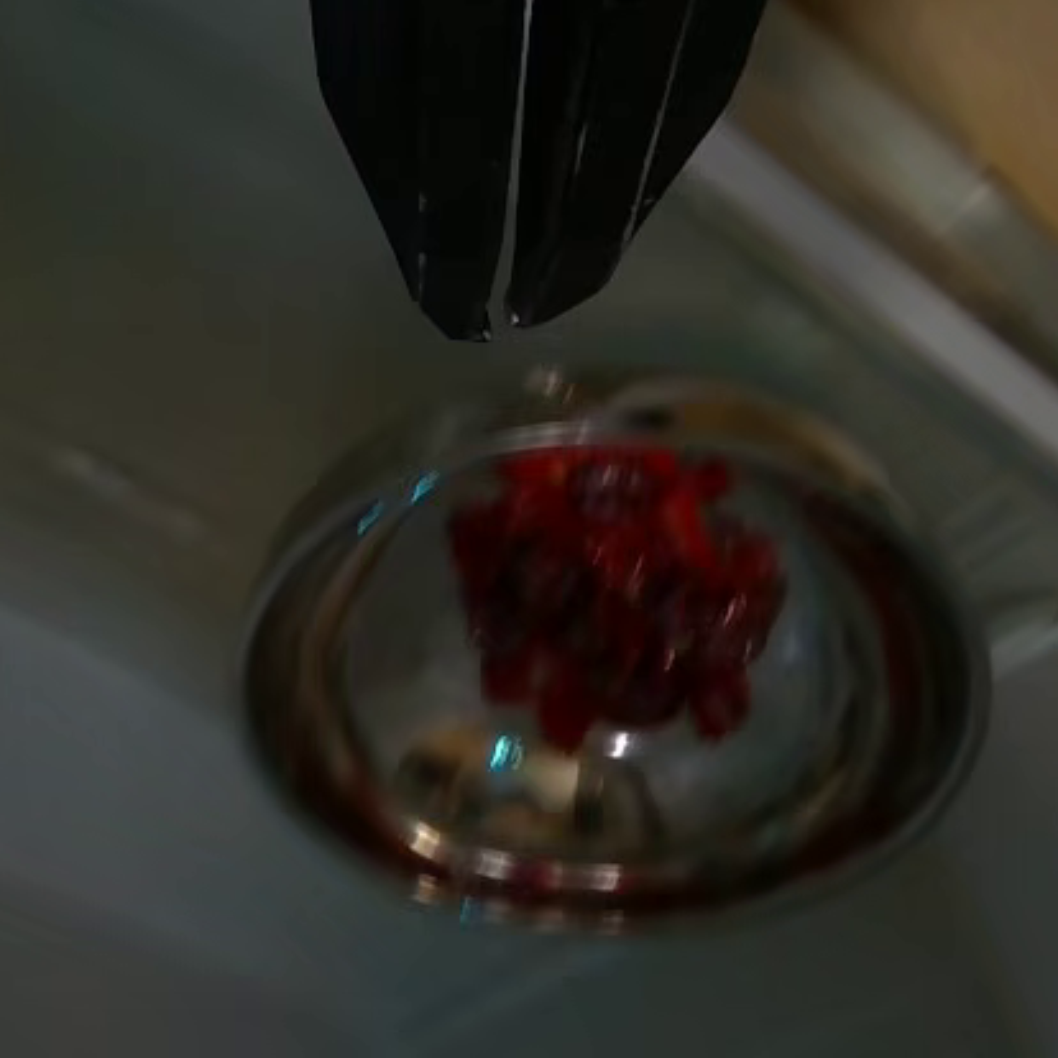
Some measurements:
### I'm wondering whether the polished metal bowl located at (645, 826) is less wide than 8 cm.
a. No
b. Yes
a

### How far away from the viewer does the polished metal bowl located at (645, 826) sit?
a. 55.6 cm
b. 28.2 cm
b

